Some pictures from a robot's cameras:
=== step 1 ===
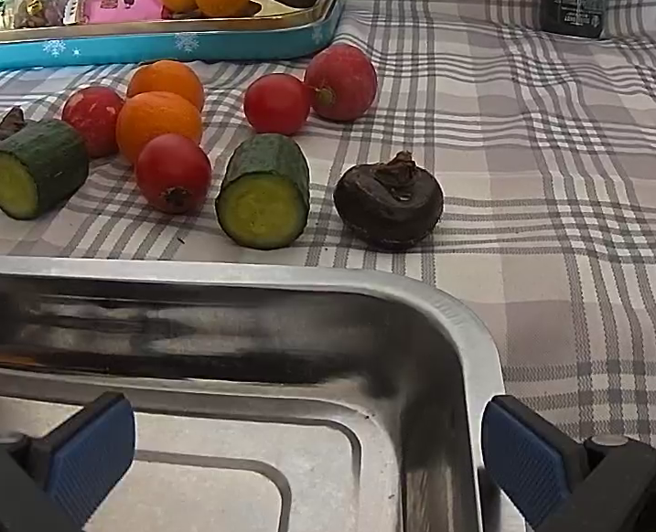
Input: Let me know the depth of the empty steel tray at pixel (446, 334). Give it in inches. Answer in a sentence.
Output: It's roughly 7.9 inches from the lens.
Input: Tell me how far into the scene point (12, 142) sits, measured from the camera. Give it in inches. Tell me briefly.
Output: 10.5 inches from the camera.
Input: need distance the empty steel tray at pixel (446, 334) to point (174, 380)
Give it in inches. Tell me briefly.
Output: Looks like 3.6 inches.
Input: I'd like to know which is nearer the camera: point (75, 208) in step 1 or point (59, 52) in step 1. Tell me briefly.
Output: Looks like point (75, 208) in step 1.
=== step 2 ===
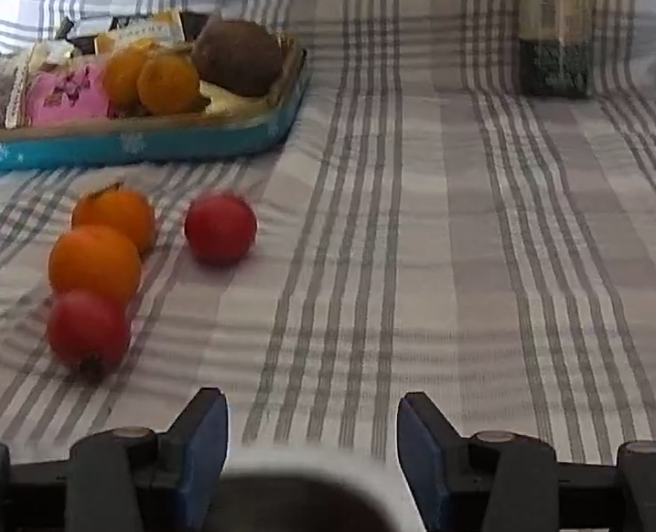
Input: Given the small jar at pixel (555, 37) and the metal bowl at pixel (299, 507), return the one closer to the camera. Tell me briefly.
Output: Closer: the metal bowl
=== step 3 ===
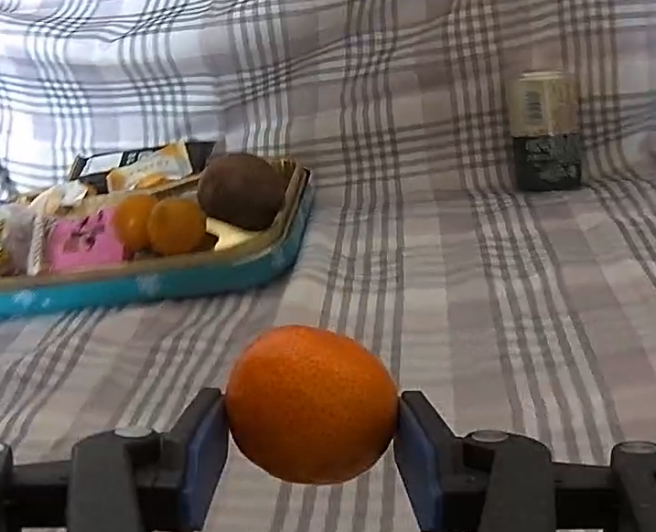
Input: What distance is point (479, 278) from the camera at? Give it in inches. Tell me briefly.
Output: Looks like 15.7 inches.
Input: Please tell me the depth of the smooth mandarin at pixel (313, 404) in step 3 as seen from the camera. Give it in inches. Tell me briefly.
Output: Looks like 5.0 inches.
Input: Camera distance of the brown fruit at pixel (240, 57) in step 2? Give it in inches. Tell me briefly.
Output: Maybe 16.5 inches.
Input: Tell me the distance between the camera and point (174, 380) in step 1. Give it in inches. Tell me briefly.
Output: Approximately 8.8 inches.
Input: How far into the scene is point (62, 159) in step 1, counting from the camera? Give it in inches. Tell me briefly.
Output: 10.8 inches from the camera.
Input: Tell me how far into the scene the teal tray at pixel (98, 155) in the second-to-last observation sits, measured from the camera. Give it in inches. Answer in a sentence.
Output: It's roughly 15.8 inches from the lens.
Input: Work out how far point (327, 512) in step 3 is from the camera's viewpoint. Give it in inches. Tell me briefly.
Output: Roughly 10.0 inches from the viewpoint.
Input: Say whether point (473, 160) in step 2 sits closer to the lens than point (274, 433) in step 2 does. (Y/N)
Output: N.
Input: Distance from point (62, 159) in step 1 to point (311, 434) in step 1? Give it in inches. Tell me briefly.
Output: Best guess: 6.3 inches.
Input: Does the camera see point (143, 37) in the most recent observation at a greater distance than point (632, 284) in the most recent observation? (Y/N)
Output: Y.
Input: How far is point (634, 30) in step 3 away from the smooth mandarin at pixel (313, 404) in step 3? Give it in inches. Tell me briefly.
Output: About 18.1 inches, straight-line.
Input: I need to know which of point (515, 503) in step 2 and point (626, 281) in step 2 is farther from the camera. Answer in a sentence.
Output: Point (626, 281) in step 2 lies farther out.
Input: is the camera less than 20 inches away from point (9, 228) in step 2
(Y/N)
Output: Y.
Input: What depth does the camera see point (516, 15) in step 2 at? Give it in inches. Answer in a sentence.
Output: It's roughly 19.6 inches from the lens.
